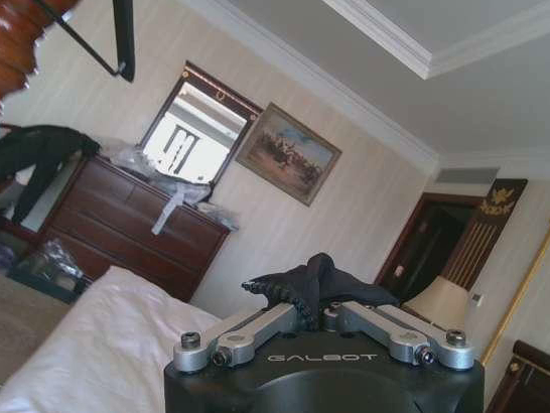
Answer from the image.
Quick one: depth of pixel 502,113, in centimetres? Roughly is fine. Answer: 268 cm.
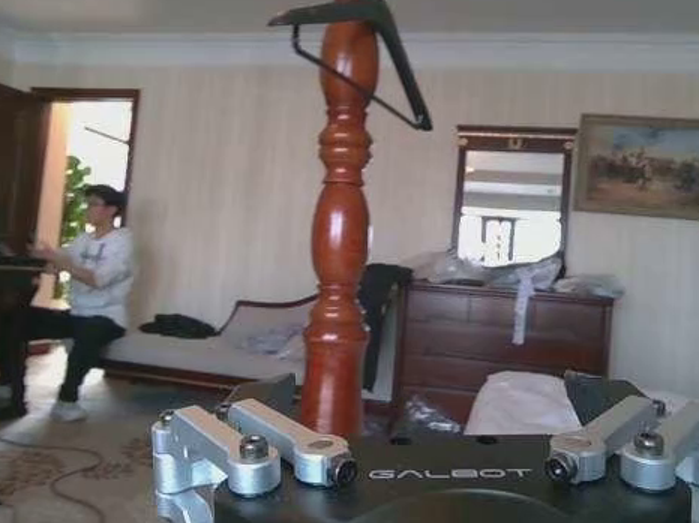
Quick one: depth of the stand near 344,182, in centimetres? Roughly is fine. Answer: 79 cm.
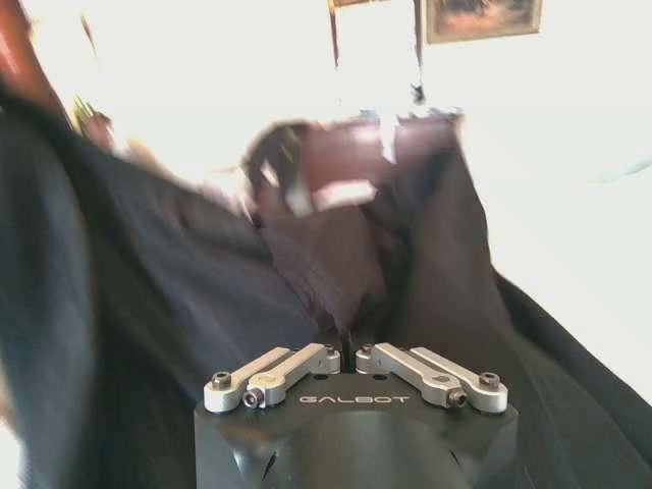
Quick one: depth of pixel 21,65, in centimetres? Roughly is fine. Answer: 58 cm.
